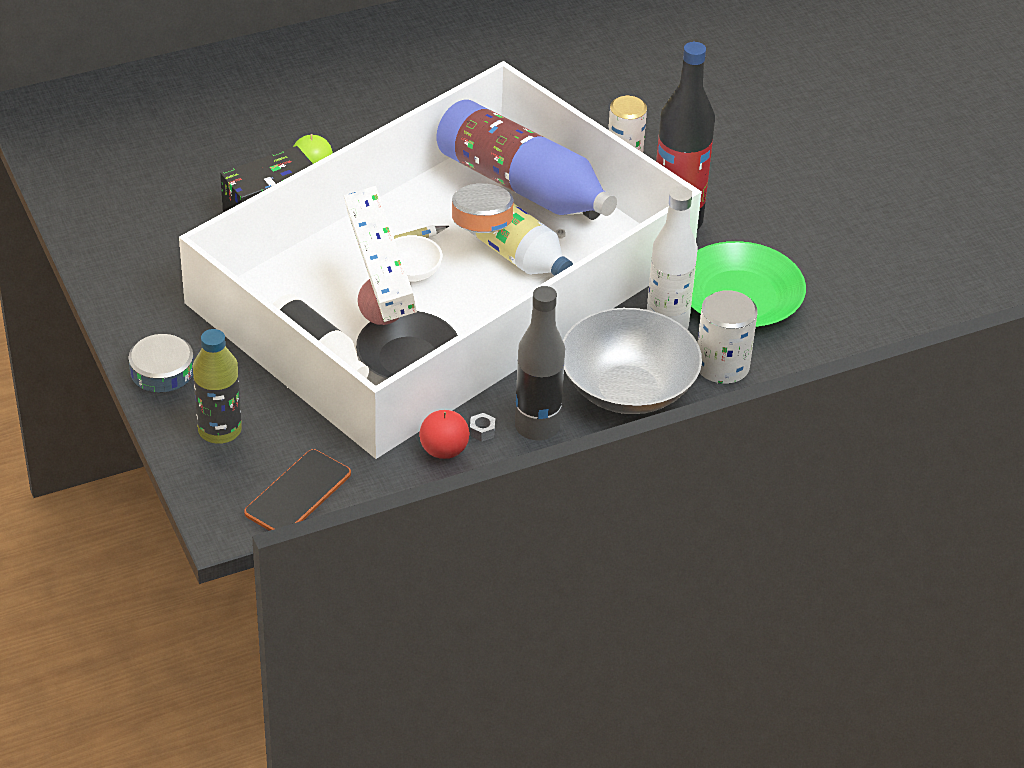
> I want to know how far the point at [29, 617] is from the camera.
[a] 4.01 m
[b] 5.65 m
a
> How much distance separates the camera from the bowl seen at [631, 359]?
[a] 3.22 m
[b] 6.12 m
a
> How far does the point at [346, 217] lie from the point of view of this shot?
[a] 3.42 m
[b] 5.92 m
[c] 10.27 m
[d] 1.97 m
a
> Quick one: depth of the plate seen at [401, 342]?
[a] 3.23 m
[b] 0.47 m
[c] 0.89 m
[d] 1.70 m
a
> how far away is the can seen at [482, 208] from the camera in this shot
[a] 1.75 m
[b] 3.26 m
b
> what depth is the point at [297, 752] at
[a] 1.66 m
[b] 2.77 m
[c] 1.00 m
b
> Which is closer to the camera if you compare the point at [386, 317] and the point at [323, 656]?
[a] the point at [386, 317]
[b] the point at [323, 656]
b
